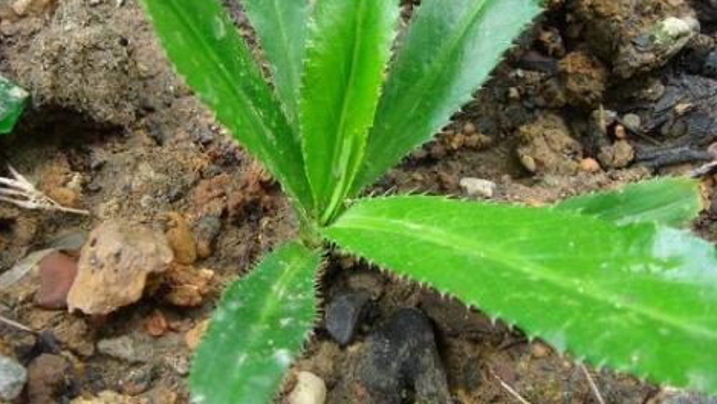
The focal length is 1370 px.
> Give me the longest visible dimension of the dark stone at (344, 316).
~0.5 inches
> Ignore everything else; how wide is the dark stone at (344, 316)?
~0.3 inches
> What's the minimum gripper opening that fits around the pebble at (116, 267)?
~0.7 inches
